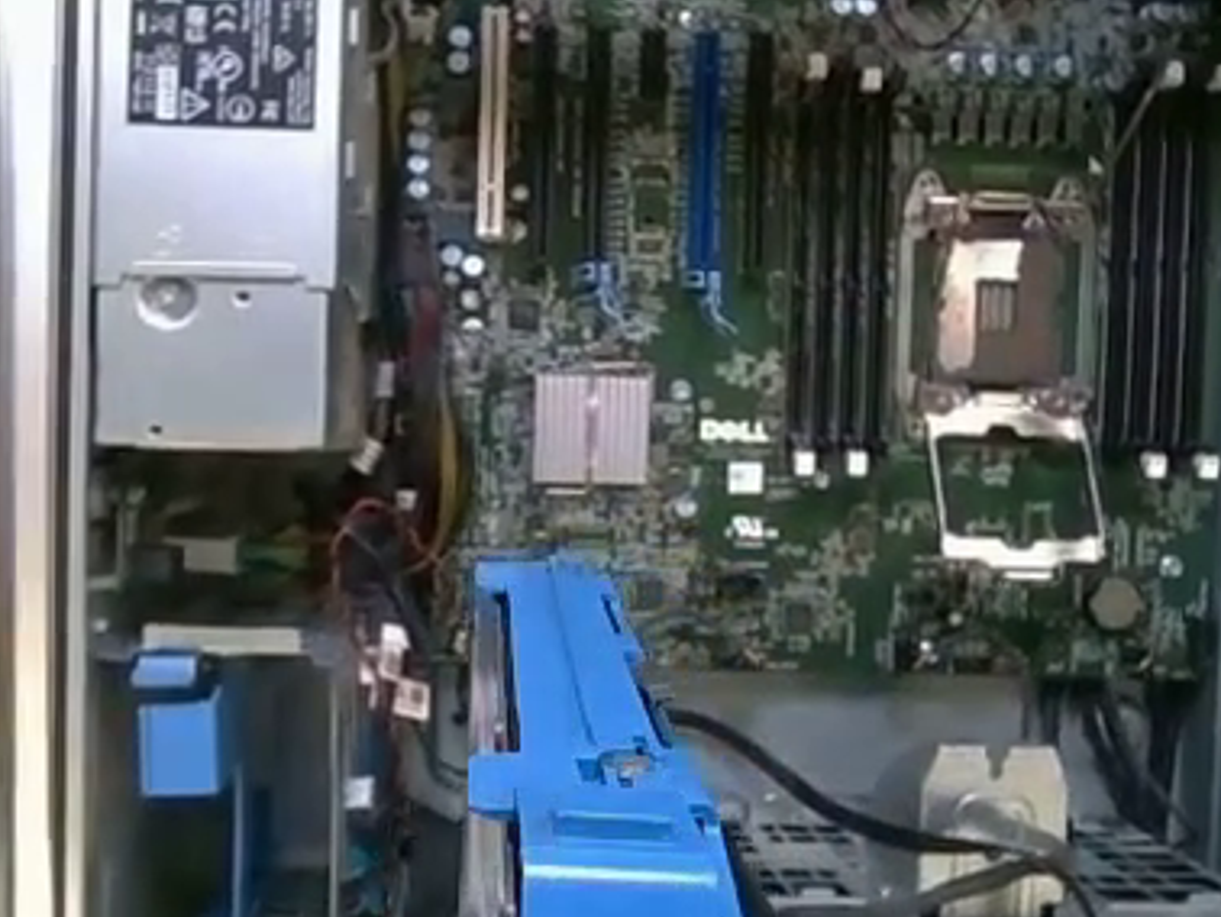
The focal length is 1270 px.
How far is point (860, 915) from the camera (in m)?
0.408
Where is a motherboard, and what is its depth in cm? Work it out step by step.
Pixel: (815, 243)
Edges: (426, 287), (1217, 295)
Span in the image = sqrt((1217 - 426)**2 + (295 - 287)**2) = 791 px
Real span ~ 30.6 cm
Distance = focal length * real span / span in the image = 1270 * 30.6 / 791 = 49.1 cm
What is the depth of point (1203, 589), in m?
0.493
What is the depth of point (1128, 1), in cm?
48.1
